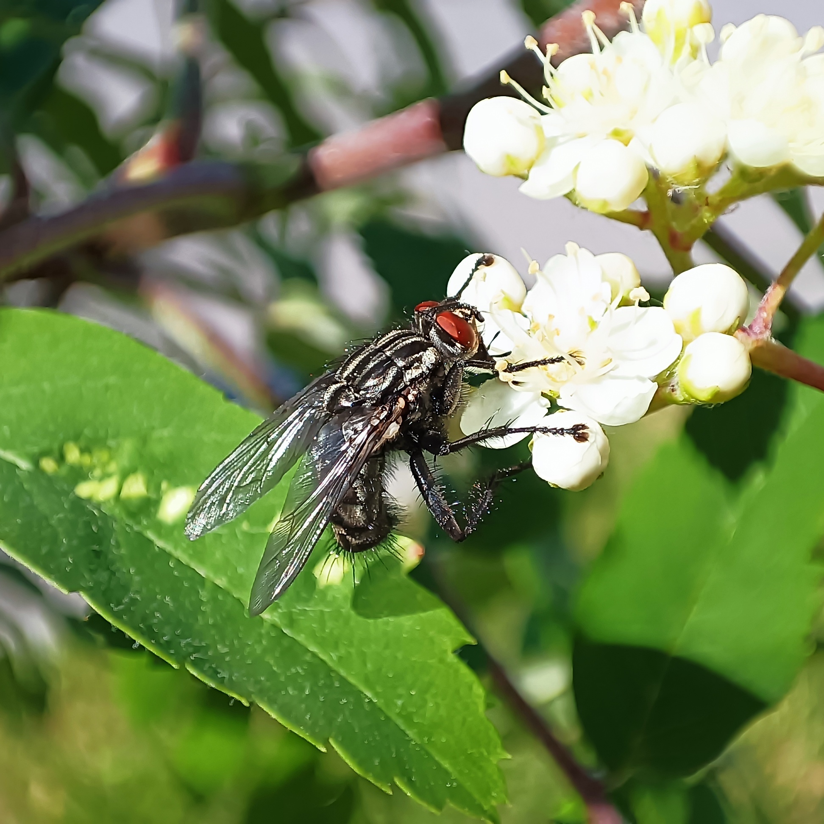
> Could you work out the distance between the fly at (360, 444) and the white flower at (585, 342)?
0.010 meters
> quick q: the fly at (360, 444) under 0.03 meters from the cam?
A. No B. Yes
A
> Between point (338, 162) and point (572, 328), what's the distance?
0.013 meters
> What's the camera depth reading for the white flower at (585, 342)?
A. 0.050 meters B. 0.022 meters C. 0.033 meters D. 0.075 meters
A
